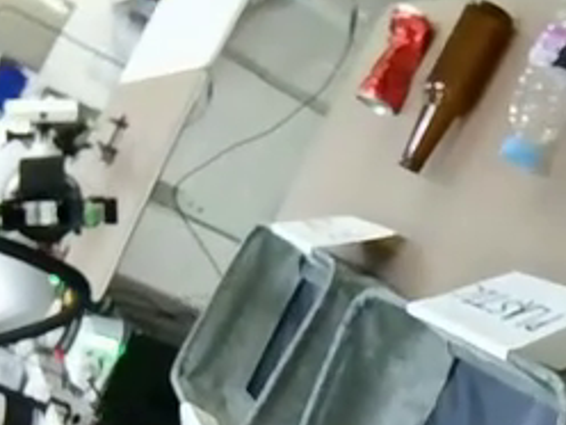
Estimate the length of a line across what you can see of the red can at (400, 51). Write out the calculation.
Actual size ≈ 12.8 cm
Opposite edges: (376, 110), (417, 13)
Size in pixels = √((417 - 376)² + (110 - 13)²) = 105 px
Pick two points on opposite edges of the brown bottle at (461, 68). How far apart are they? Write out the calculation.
Actual size ≈ 19.7 cm
Opposite edges: (406, 168), (497, 7)
Size in pixels = √((497 - 406)² + (168 - 7)²) = 185 px
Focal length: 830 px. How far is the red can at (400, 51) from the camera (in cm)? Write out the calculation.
Depth = focal length · actual size / size in pixels = 830 · 12.8 / 105 = 101.2 cm
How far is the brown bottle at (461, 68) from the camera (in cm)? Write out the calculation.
Depth = focal length · actual size / size in pixels = 830 · 19.7 / 185 = 88.4 cm
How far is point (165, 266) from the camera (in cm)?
259.5
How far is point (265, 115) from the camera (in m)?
2.586
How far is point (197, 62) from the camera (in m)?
2.065
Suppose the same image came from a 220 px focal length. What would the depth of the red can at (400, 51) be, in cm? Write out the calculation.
Depth = focal length · actual size / size in pixels = 220 · 12.8 / 105 = 26.8 cm
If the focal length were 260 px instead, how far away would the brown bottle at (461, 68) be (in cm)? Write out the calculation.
Depth = focal length · actual size / size in pixels = 260 · 19.7 / 185 = 27.7 cm
